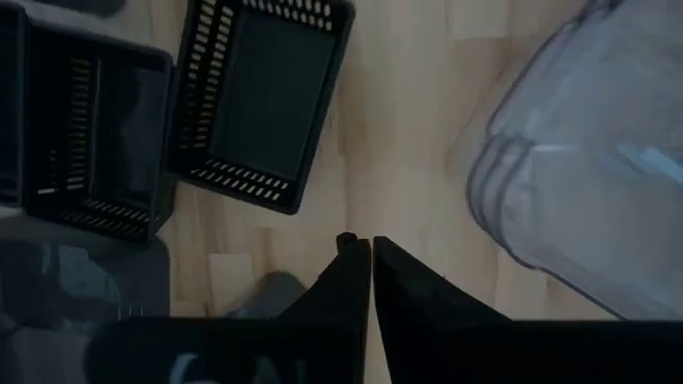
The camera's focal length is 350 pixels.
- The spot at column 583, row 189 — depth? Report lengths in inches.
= 11.8
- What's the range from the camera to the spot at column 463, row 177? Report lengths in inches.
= 11.9
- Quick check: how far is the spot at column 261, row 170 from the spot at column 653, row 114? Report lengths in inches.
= 13.1
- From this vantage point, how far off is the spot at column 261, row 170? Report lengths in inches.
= 12.1
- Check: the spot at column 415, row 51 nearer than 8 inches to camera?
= no
